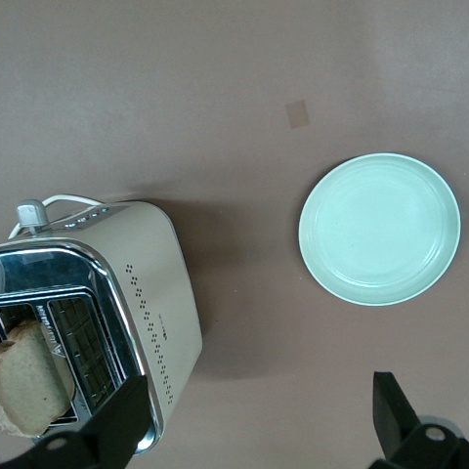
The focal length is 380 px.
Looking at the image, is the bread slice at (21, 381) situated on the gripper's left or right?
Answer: left
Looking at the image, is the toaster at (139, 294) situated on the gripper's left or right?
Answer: left
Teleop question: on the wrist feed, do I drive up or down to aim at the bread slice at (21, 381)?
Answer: down
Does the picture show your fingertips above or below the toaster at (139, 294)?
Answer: below
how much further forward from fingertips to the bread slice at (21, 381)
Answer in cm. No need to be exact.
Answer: 18 centimeters
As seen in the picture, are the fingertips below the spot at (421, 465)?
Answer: no
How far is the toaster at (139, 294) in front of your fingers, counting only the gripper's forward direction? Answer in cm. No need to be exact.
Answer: 21 centimeters
